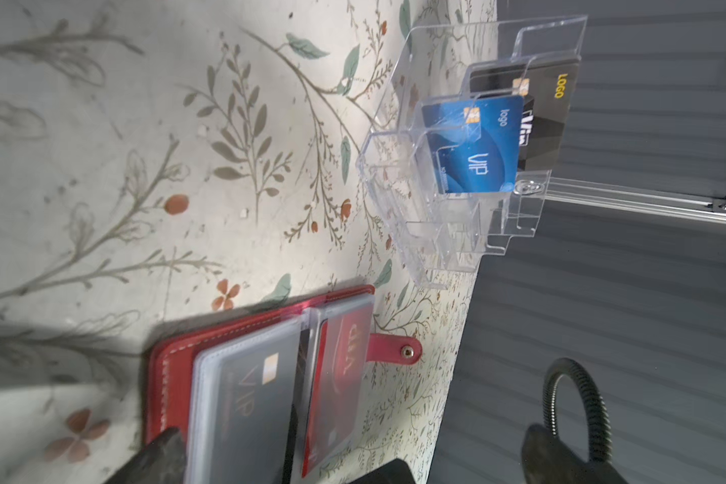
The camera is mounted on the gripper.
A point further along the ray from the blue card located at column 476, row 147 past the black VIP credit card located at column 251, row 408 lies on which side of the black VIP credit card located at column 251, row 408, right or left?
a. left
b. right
a.
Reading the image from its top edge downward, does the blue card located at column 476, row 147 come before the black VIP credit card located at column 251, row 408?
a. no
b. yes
b.
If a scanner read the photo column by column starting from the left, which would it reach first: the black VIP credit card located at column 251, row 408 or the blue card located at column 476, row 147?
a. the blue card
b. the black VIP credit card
b.
